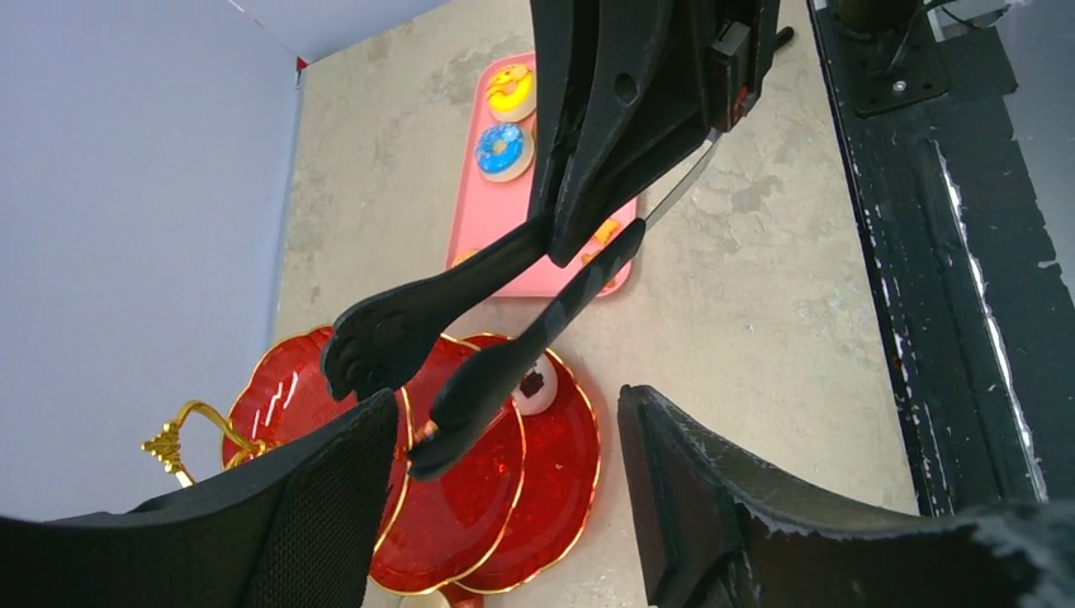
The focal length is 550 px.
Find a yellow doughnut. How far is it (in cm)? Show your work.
Location: (512, 82)
Opposite edges: (510, 65), (510, 122)
Size in pixels = 122 - 65 = 57 px
True size ≈ 6.9 cm
Depth = focal length × true size / size in pixels = 550 × 6.9 / 57 = 66.6 cm
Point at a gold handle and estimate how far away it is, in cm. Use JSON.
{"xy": [162, 446], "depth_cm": 25.4}
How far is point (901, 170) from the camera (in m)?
0.453
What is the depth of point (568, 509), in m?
0.484
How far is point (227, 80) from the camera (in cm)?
78.0
